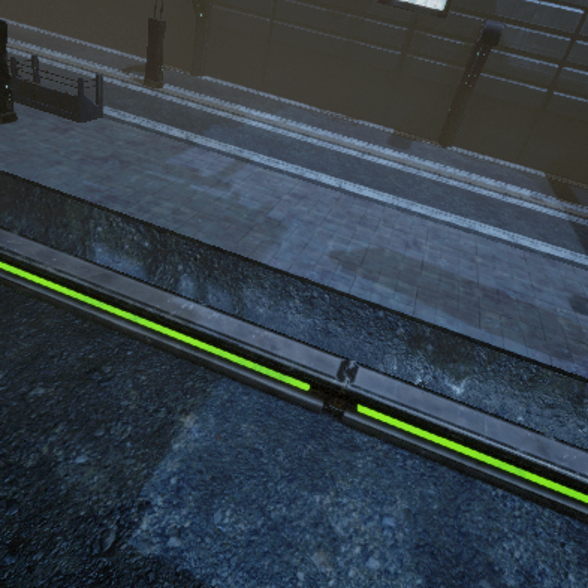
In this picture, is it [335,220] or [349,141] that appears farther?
[349,141]

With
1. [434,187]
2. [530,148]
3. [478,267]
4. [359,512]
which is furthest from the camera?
[530,148]

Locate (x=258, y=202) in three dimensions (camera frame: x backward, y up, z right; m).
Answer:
(-11.66, 2.28, -0.90)

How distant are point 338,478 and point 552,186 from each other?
54.3 feet

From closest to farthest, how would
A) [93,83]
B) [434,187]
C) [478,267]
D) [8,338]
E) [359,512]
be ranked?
1. [359,512]
2. [8,338]
3. [478,267]
4. [434,187]
5. [93,83]

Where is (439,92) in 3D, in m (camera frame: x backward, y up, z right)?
(-20.14, 8.68, 6.18)

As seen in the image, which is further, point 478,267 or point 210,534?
point 478,267

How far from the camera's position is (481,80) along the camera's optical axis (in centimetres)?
1929

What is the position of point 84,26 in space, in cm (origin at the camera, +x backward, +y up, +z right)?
(-2332, 1366, -1068)

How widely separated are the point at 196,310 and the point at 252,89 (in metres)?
17.3

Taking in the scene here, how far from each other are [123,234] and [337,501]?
659 cm

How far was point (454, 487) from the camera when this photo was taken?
739 cm

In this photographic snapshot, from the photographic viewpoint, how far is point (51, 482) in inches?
239

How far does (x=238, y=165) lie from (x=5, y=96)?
6.33m

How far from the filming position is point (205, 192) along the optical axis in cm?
1152

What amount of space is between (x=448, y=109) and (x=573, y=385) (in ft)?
50.1

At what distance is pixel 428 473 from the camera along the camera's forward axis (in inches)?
295

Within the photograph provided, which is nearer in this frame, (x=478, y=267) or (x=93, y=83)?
(x=478, y=267)

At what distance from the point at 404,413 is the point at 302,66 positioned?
18427mm

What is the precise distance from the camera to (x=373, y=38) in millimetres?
19658

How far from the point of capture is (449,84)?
19702 mm

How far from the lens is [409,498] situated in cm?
705

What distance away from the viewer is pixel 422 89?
20269mm
